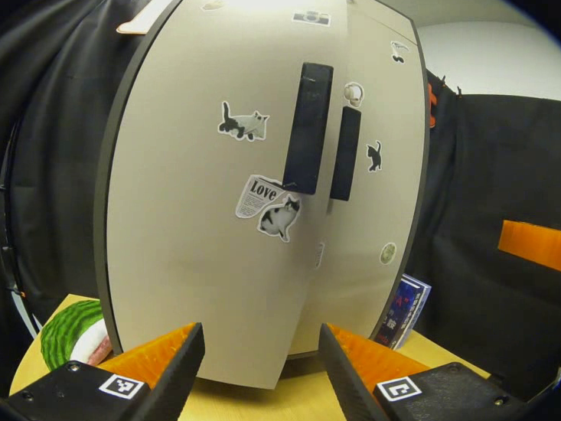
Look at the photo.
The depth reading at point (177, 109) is 20.9 centimeters.
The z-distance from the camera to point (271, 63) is 20.8 centimeters.
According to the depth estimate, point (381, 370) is 8.0 centimeters from the camera.
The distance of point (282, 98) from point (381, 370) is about 24.6 centimeters.
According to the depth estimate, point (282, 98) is 21.4 centimeters from the camera.
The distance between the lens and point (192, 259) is 22.7 centimeters.
